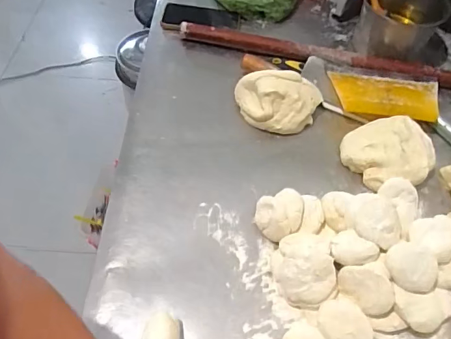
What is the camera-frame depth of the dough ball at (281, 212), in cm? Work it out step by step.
Edges: (278, 192), (278, 242)
True span across the view ≈ 6.9 cm
Span in the image = 242 − 192 = 50 px
Focal length ≈ 420 px
Depth = focal length × true span / span in the image = 420 × 6.9 / 50 = 58.0 cm
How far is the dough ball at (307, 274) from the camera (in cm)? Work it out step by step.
Edges: (303, 233), (303, 307)
True span across the view ≈ 9.4 cm
Span in the image = 307 − 233 = 74 px
Depth = focal length × true span / span in the image = 420 × 9.4 / 74 = 53.4 cm
